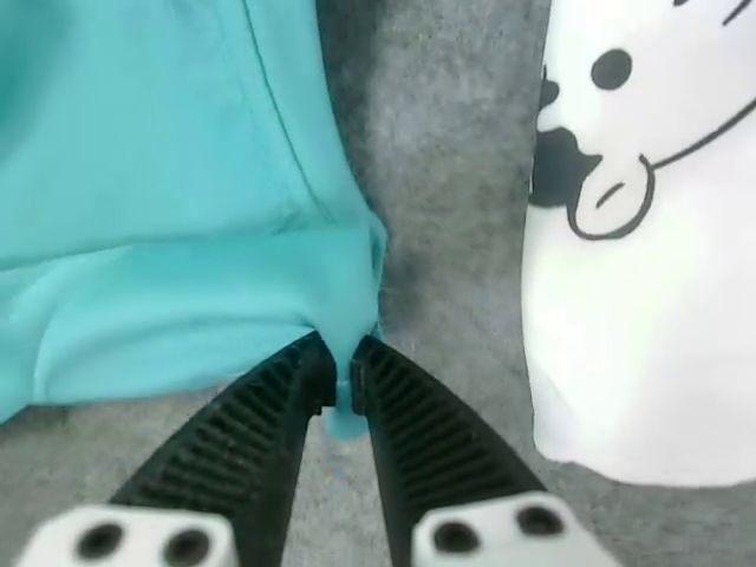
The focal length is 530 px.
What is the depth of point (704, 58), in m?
0.14
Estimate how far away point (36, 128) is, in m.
0.15
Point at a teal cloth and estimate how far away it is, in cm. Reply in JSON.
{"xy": [190, 227], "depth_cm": 16.2}
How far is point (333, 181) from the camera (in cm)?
15.1
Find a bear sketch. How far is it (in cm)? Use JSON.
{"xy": [650, 79], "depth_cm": 13.8}
